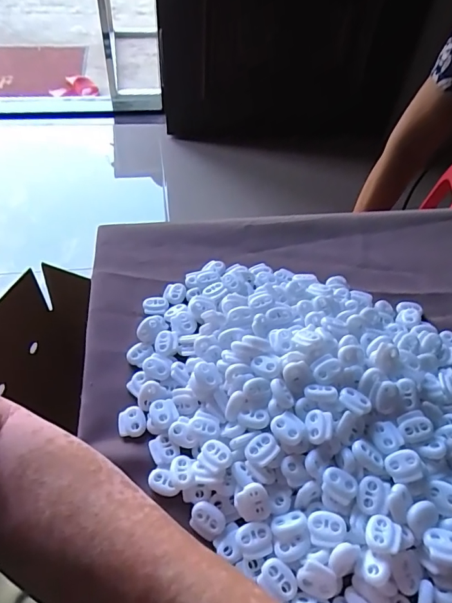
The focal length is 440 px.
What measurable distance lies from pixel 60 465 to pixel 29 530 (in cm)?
3.2

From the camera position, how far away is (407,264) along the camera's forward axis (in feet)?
1.408

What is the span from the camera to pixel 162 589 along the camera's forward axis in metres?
0.201

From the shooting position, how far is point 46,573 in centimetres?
22.3

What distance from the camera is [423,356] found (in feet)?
1.090

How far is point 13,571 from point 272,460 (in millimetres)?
156

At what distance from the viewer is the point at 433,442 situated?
284mm

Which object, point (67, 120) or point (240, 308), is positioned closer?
point (240, 308)

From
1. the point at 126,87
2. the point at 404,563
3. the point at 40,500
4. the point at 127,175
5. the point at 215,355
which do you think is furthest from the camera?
the point at 127,175

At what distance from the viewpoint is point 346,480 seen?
0.270 metres

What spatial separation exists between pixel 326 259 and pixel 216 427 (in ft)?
0.714

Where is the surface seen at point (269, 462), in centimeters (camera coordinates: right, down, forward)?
(2.7, 10.2, 27.7)

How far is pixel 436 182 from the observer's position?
3.289 ft

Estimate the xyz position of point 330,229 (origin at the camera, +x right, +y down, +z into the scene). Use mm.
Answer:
(109, -74, 454)

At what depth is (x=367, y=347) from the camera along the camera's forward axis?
0.329 m

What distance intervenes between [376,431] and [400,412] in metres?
0.022

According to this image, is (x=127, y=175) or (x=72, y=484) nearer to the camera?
(x=72, y=484)

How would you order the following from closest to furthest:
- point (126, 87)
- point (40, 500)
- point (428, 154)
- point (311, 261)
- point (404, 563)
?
point (40, 500) < point (404, 563) < point (311, 261) < point (428, 154) < point (126, 87)

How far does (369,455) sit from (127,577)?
6.22 inches

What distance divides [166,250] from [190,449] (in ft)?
0.680

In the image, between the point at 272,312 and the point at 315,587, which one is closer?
the point at 315,587

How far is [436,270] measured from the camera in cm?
42.4

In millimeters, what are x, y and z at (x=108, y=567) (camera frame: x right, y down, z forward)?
(-56, 127, 210)
